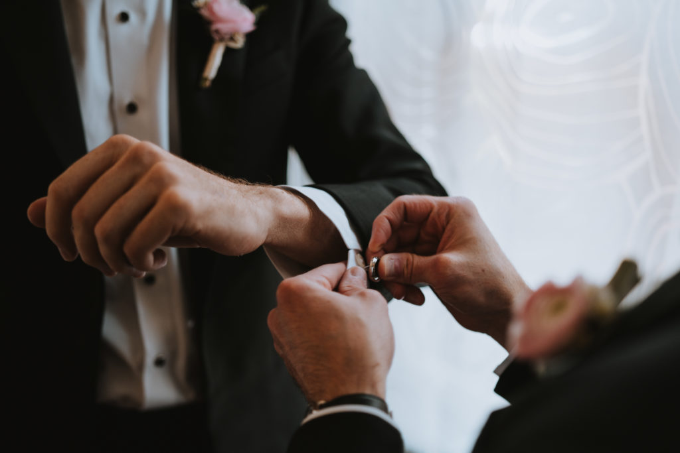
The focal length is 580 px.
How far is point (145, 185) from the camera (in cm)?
46.4
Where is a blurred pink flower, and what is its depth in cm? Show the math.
Pixel: (549, 320)
Edges: (514, 353), (586, 285)
Apparent span = sqrt((586 - 514)^2 + (353 - 285)^2) = 99 px
Physical span: about 5.5 cm
Distance from the camera = focal length * physical span / apparent span = 580 * 5.5 / 99 = 32.2 cm
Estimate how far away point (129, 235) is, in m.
0.481
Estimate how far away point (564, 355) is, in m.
0.326
